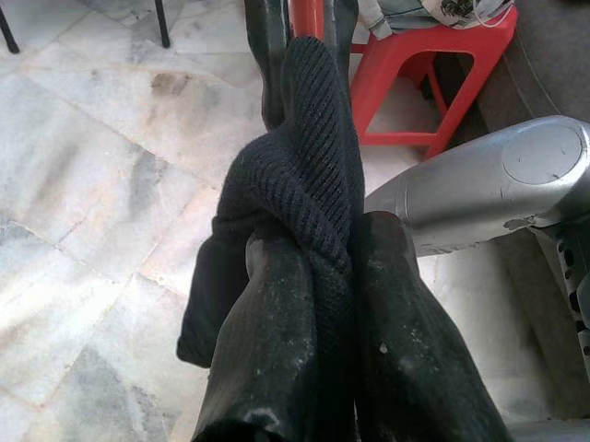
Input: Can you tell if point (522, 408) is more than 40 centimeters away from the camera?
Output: yes
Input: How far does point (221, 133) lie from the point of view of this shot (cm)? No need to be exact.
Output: 98 centimeters
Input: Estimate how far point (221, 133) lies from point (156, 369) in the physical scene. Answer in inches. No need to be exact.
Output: 23 inches
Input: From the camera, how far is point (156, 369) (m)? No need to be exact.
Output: 0.74 meters
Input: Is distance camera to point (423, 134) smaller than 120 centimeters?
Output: yes
